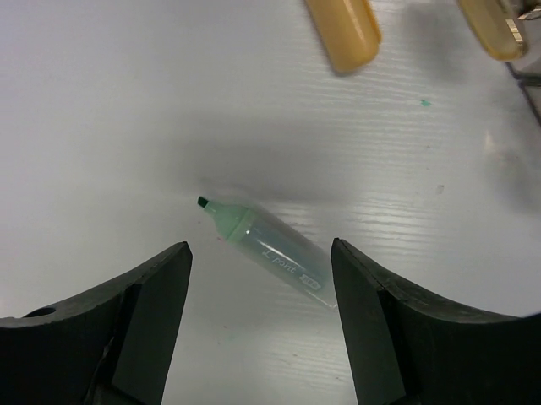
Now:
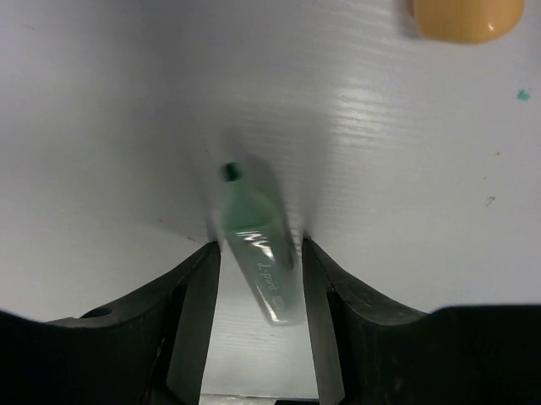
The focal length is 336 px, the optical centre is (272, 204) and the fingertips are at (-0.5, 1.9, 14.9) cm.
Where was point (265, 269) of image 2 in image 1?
[271, 255]
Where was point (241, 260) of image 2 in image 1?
[250, 255]
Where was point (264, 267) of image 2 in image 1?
[269, 254]
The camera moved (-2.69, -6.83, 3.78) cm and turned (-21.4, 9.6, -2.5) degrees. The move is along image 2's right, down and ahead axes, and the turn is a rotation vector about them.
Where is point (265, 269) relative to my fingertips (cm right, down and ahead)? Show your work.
In image 1: (271, 255)
Lens distortion: small
Corrected for the turn = (271, 255) rotated by (21.4, -9.6, 2.5) degrees = (214, 126)
Disparity in y = 126 - 269 = -143 px
Pixels from centre = 126 - 204 = -78 px
Depth = (focal length * move down - pixels from centre * move ahead) / disparity = (336 * (-6.83) - (-78) * 3.78) / (-143) = (-2294.88 - (-294.84)) / (-143) = -2000.04 / (-143) = 14.0 cm
Right of the camera = (x - centre x) * depth / focal length = (265 - 272) * 14.0 / 336 = -0.3 cm
Down from the camera = (y - centre y) * depth / focal length = (269 - 204) * 14.0 / 336 = 2.7 cm
From the fingertips = (right, down, depth) - fingertips = (-0.3, 2.7, 14.0) - (-0.5, 1.9, 14.9) = (0.2, 0.8, -0.9) cm
Would closing now pinch that exact spot? yes
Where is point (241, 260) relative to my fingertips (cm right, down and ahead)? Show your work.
In image 1: (250, 255)
Lens distortion: small
Corrected for the turn = (250, 255) rotated by (21.4, -9.6, 2.5) degrees = (191, 125)
Disparity in y = 125 - 260 = -135 px
Pixels from centre = 125 - 204 = -79 px
Depth = (focal length * move down - pixels from centre * move ahead) / disparity = (336 * (-6.83) - (-79) * 3.78) / (-135) = (-2294.88 - (-298.62)) / (-135) = -1996.26 / (-135) = 14.8 cm
Right of the camera = (x - centre x) * depth / focal length = (241 - 272) * 14.8 / 336 = -1.4 cm
Down from the camera = (y - centre y) * depth / focal length = (260 - 204) * 14.8 / 336 = 2.5 cm
From the fingertips = (right, down, depth) - fingertips = (-1.4, 2.5, 14.8) - (-0.5, 1.9, 14.9) = (-0.9, 0.6, -0.1) cm
Would closing now pinch that exact spot? yes
